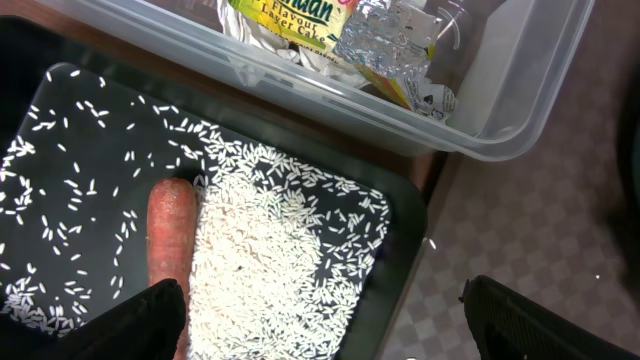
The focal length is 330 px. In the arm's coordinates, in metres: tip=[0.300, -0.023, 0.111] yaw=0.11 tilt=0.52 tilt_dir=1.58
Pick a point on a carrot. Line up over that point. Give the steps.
Carrot: at (172, 215)
Going straight down, the gripper lands at: (310, 243)
Gap right in the image ~ -0.080 m
Gap up in the image ~ 0.018 m
Image right, in the arm's axes = (cos(yaw), sin(yaw)) = (cos(0.11), sin(0.11)) = (0.994, 0.110)
Image up, in the arm's axes = (-sin(yaw), cos(yaw)) = (-0.110, 0.994)
Move = gap right * image right + gap up * image up = -0.080 * (0.994, 0.110) + 0.018 * (-0.110, 0.994) = (-0.082, 0.009) m
Target = tip + move = (0.300, -0.023) + (-0.082, 0.009) = (0.218, -0.014) m
Distance to move = sqrt((-0.082)**2 + 0.009**2) = 0.082 m
Lined up before the move (within 0.02 m)? 0.082 >= 0.02, so no
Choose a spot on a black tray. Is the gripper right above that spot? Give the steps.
Black tray: at (34, 48)
Going straight down, the gripper lands at: (310, 243)
Gap right in the image ~ -0.177 m
Gap up in the image ~ 0.123 m
Image right, in the arm's axes = (cos(yaw), sin(yaw)) = (cos(0.11), sin(0.11)) = (0.994, 0.110)
Image up, in the arm's axes = (-sin(yaw), cos(yaw)) = (-0.110, 0.994)
Move = gap right * image right + gap up * image up = -0.177 * (0.994, 0.110) + 0.123 * (-0.110, 0.994) = (-0.189, 0.103) m
Target = tip + move = (0.300, -0.023) + (-0.189, 0.103) = (0.111, 0.080) m
Distance to move = sqrt((-0.189)**2 + 0.103**2) = 0.215 m
Lined up (within 0.02 m)? 0.215 >= 0.02, so no
